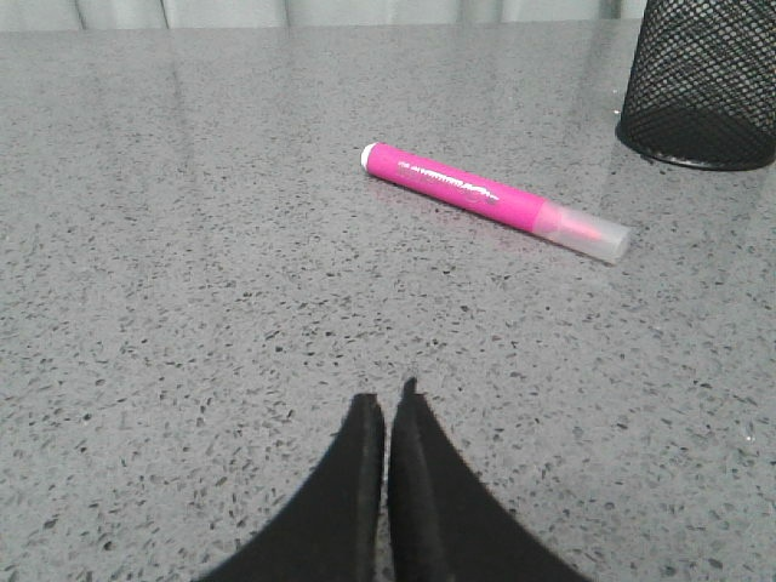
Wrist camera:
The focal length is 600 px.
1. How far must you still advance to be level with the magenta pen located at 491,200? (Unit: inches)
6.1 in.
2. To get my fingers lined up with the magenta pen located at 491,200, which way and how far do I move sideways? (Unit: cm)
Right: 4.7 cm.
